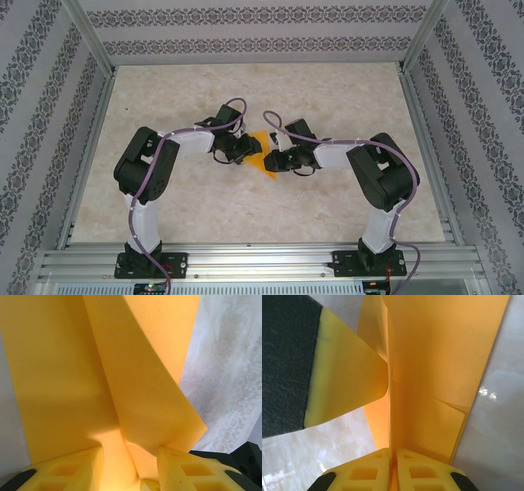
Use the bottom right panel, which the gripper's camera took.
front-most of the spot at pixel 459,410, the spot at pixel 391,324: The spot at pixel 459,410
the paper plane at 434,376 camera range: 0.085 m
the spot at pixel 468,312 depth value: 0.075 m
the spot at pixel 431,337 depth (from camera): 0.086 m
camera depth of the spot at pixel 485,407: 0.071 m
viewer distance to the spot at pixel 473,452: 0.074 m
